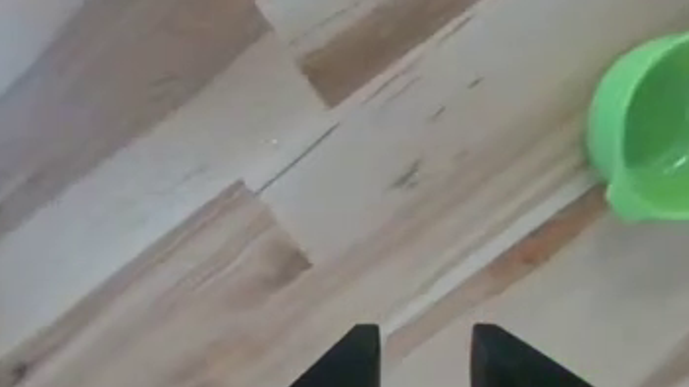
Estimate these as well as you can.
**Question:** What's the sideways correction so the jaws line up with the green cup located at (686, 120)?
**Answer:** right 112 millimetres

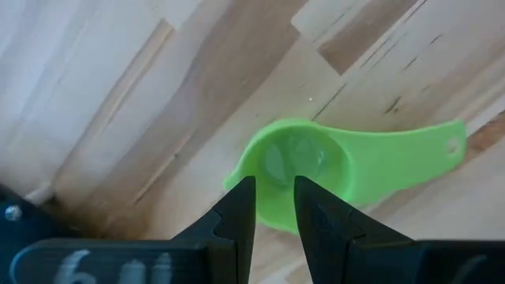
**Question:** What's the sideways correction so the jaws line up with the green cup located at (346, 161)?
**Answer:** right 41 millimetres

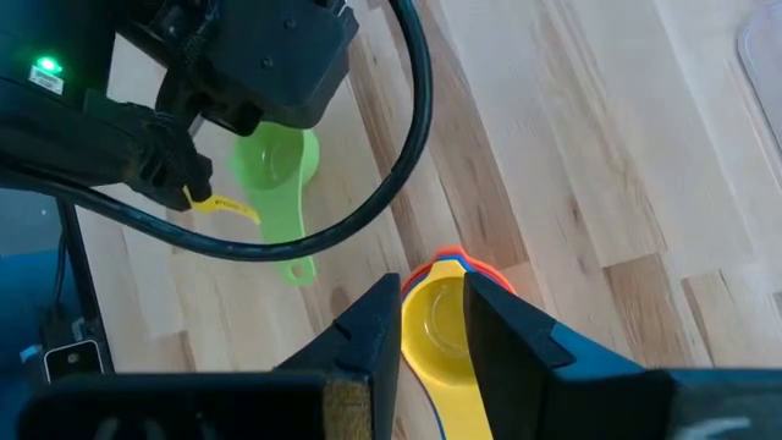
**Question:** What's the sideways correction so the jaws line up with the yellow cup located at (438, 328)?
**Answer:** right 15 millimetres

